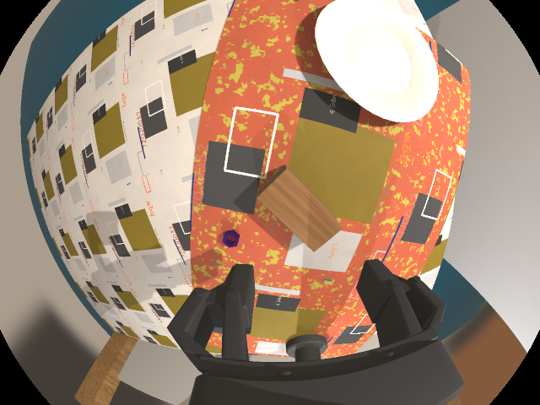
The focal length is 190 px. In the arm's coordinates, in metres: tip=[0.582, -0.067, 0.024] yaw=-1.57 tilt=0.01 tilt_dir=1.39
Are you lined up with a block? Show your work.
Block: pixel (299, 208)
Going straight down, the gripper lands at: (295, 214)
Offset right in the picture ≈ 0.004 m
Offset up in the picture ≈ 0.007 m
Picture right, in the arm's axes = (cos(yaw), sin(yaw)) = (cos(-1.57), sin(-1.57)) = (0.001, -1.000)
Picture up, in the arm's axes = (-sin(yaw), cos(yaw)) = (1.000, 0.001)
Move = offset right · picture right + offset up · picture up = 0.004 · (0.001, -1.000) + 0.007 · (1.000, 0.001) = (0.007, -0.004) m
Goal = tip + move = (0.582, -0.067) + (0.007, -0.004) = (0.589, -0.071) m
Distance to move = √(0.007² + (-0.004)²) = 0.008 m
Lined up (within 0.02 m)? 0.008 < 0.02, so yes
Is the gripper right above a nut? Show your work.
Nut: pixel (228, 240)
Going straight down, the gripper lands at: (295, 214)
Offset right in the picture ≈ -0.080 m
Offset up in the picture ≈ -0.049 m
Picture right, in the arm's axes = (cos(yaw), sin(yaw)) = (cos(-1.57), sin(-1.57)) = (0.001, -1.000)
Picture up, in the arm's axes = (-sin(yaw), cos(yaw)) = (1.000, 0.001)
Move = offset right · picture right + offset up · picture up = -0.080 · (0.001, -1.000) + (-0.049) · (1.000, 0.001) = (-0.049, 0.080) m
Goal = tip + move = (0.582, -0.067) + (-0.049, 0.080) = (0.533, 0.013) m
Distance to move = √((-0.049)² + 0.080²) = 0.094 m
Lined up (within 0.02 m)? 0.094 ≥ 0.02, so no
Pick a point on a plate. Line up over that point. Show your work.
Plate: pixel (378, 58)
Going straight down, the gripper lands at: (295, 214)
Offset right in the picture ≈ 0.104 m
Offset up in the picture ≈ 0.189 m
Picture right, in the arm's axes = (cos(yaw), sin(yaw)) = (cos(-1.57), sin(-1.57)) = (0.001, -1.000)
Picture up, in the arm's axes = (-sin(yaw), cos(yaw)) = (1.000, 0.001)
Move = offset right · picture right + offset up · picture up = 0.104 · (0.001, -1.000) + 0.189 · (1.000, 0.001) = (0.189, -0.104) m
Goal = tip + move = (0.582, -0.067) + (0.189, -0.104) = (0.771, -0.171) m
Distance to move = √(0.189² + (-0.104)²) = 0.216 m
Lined up to begin with (within 0.02 m)? 0.216 ≥ 0.02, so no
